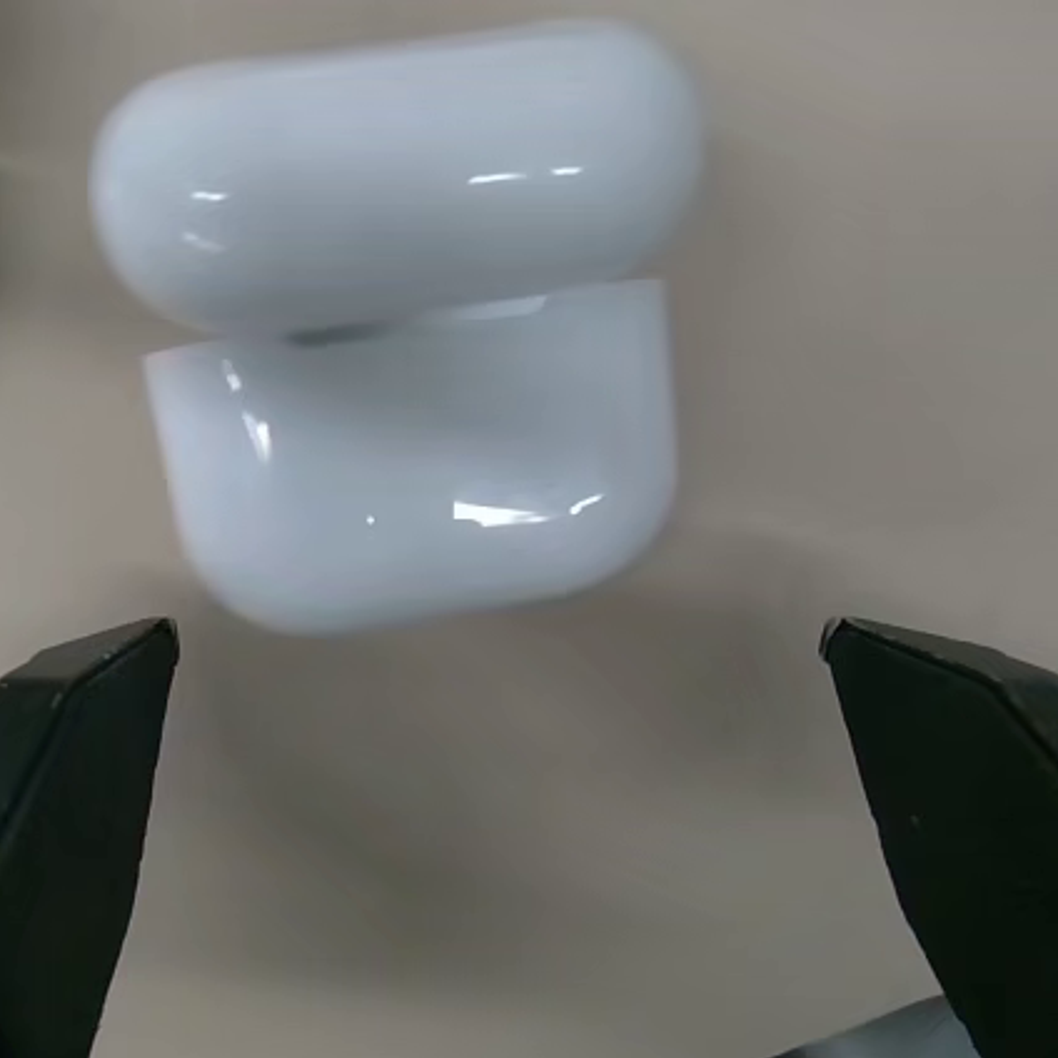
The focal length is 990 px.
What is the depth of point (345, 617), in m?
0.094
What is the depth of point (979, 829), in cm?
7.6
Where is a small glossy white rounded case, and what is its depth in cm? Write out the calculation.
Location: (425, 425)
Endpoints: (145, 365), (663, 300)
Span in pixels = sqrt((663 - 145)^2 + (365 - 300)^2) = 522 px
Physical span ≈ 4.9 cm
Depth = focal length * physical span / span in pixels = 990 * 4.9 / 522 = 9.3 cm
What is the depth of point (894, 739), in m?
0.089
